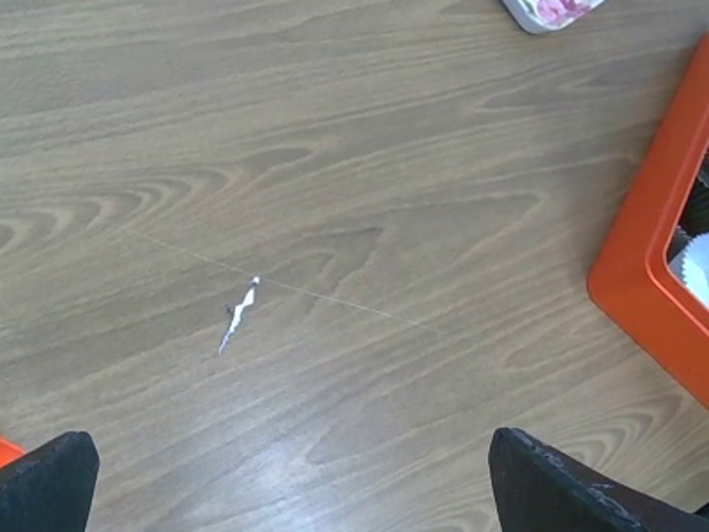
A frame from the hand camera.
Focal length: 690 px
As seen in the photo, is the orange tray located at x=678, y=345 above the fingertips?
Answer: yes
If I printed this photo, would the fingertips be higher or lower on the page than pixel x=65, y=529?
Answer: higher
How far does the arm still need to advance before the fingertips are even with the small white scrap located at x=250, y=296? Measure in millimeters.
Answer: 184 mm
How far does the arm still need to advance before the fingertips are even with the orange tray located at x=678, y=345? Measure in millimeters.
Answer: 221 mm
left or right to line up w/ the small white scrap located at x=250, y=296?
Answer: left
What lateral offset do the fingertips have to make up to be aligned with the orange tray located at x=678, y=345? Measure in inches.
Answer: right by 10.2 in
